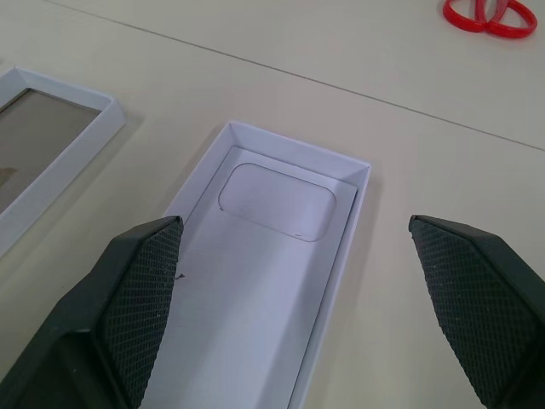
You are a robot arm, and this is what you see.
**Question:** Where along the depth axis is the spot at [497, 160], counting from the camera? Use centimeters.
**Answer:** 24.3

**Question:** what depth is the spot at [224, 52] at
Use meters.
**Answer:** 0.304

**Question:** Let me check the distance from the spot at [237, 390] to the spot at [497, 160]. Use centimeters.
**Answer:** 23.4

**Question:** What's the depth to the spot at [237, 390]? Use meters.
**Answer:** 0.157

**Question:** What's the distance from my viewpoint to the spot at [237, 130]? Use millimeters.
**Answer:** 231

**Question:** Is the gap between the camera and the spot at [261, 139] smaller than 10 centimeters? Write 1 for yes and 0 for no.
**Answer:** 0

